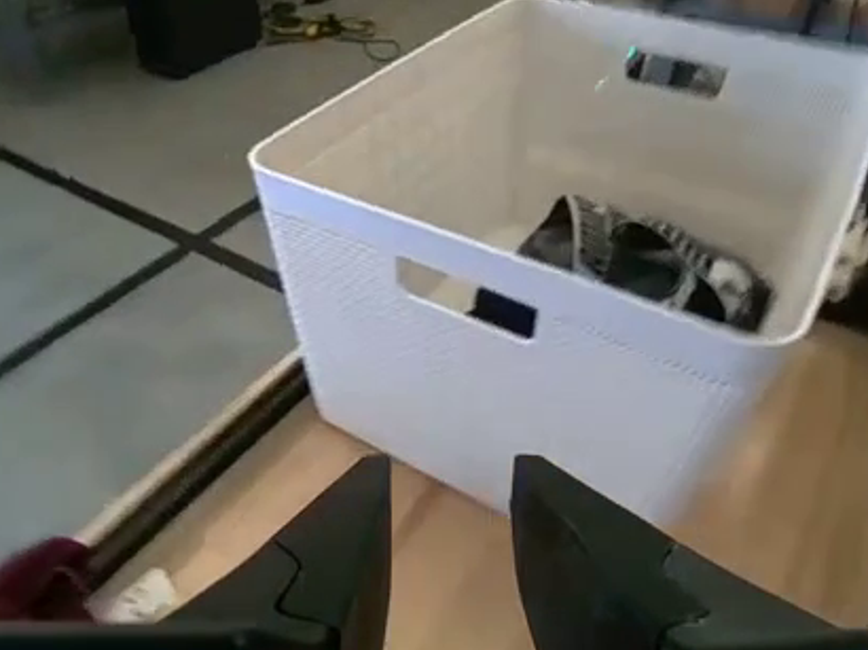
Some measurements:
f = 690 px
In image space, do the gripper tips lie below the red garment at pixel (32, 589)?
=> No.
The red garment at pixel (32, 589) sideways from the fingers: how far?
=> Left by 196 mm.
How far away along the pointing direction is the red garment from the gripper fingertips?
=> 190 mm.
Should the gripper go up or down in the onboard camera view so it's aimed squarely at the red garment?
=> Down.
